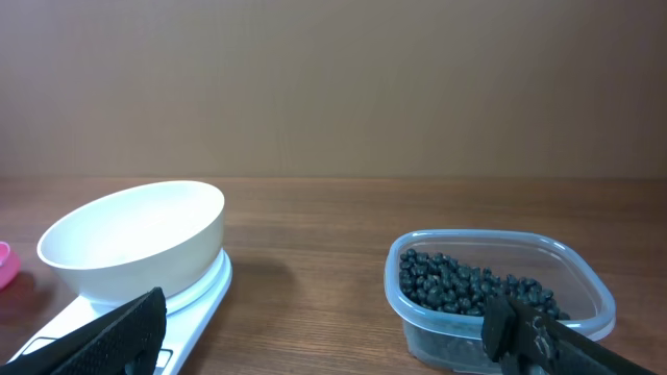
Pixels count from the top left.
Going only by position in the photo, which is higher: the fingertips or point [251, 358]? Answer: the fingertips
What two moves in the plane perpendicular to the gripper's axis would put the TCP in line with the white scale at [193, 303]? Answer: 5.3 inches to the left, then 6.6 inches down
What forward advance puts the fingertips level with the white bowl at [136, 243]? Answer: 10.0 inches
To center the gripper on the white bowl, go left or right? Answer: left
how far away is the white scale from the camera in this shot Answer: 12.8 inches
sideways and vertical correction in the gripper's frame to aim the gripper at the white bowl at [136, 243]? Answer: 8.9 inches to the left, then 5.9 inches down
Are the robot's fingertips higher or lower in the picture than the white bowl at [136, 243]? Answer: lower
